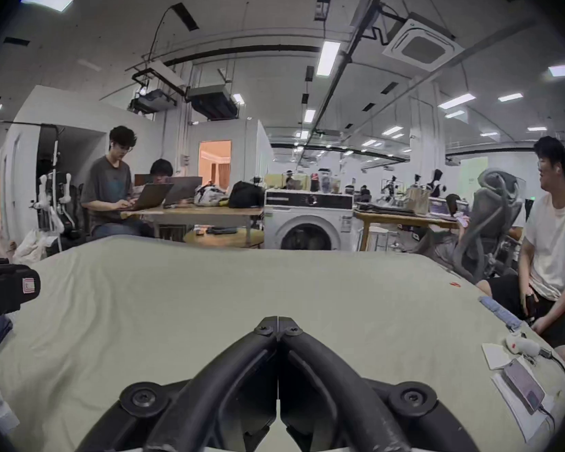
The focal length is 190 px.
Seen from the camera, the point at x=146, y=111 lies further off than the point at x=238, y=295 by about 12.6 feet.
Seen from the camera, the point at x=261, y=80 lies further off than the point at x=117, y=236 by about 16.6 feet.
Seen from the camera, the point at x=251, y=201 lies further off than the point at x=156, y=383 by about 3.3 feet.
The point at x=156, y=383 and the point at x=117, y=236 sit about 4.1 feet from each other.
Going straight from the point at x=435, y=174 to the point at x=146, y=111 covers 25.6 feet.
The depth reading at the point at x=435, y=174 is 10.3 feet.
